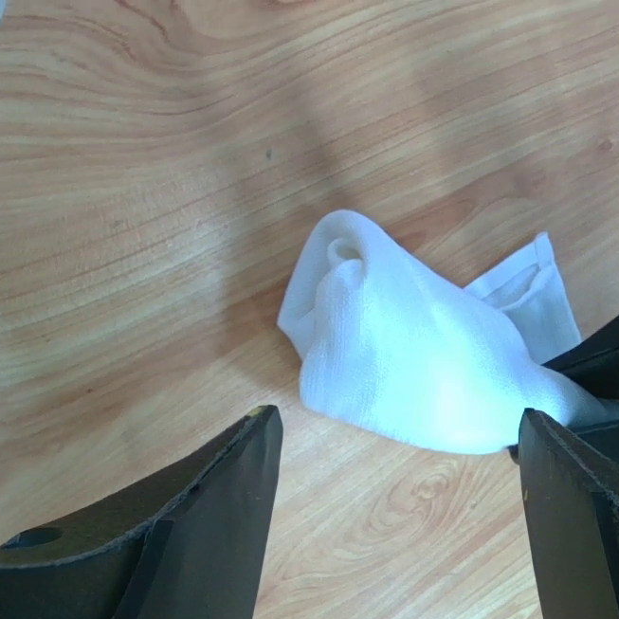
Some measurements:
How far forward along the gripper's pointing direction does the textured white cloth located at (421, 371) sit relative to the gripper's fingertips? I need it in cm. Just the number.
3.4

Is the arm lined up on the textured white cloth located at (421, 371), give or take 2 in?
Yes

